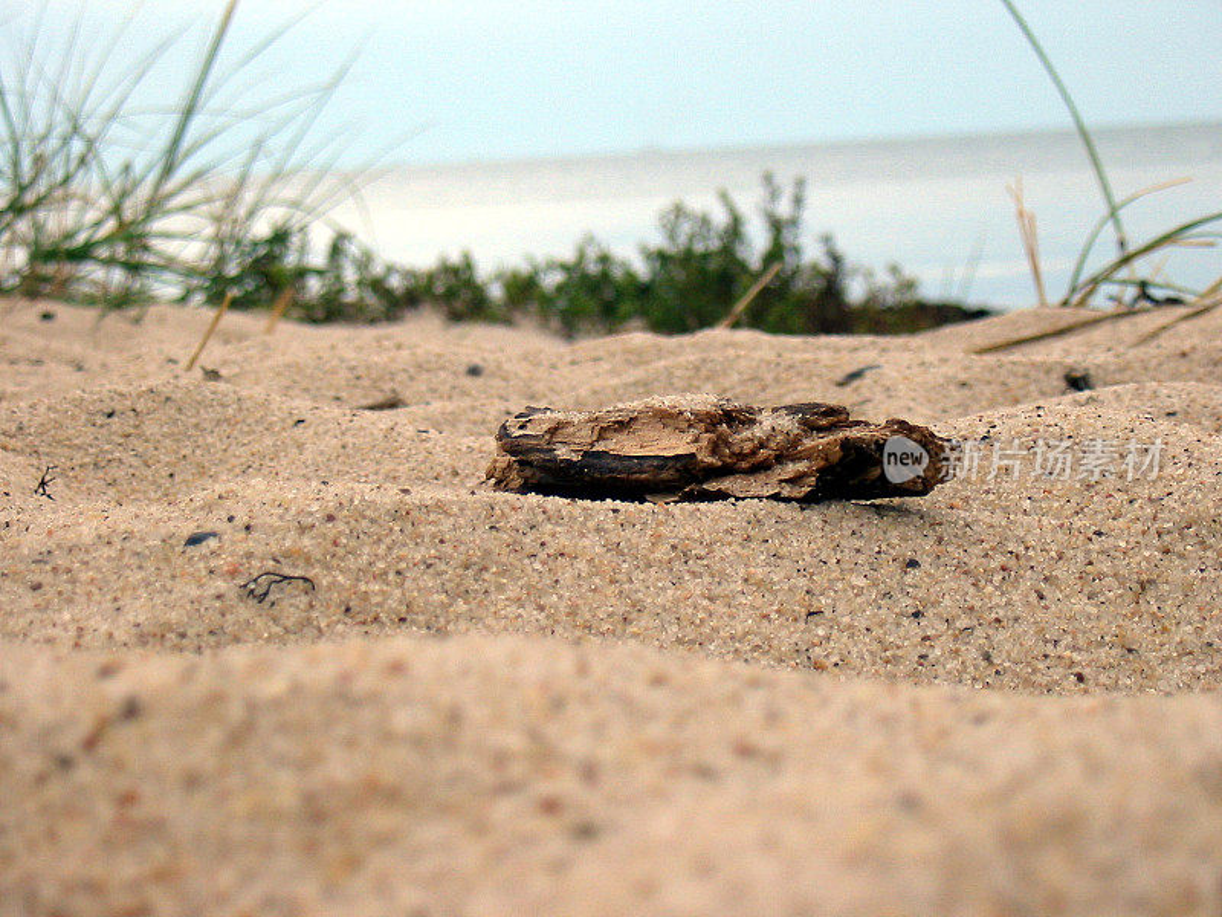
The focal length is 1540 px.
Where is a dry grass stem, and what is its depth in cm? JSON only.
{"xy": [1060, 330], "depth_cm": 55.9}
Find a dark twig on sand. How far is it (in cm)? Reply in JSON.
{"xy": [269, 583], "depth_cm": 32.6}
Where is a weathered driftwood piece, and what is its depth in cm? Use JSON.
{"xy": [717, 451], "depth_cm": 36.5}
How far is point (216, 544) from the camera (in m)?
0.34
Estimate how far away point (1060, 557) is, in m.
0.35
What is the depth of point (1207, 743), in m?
0.23
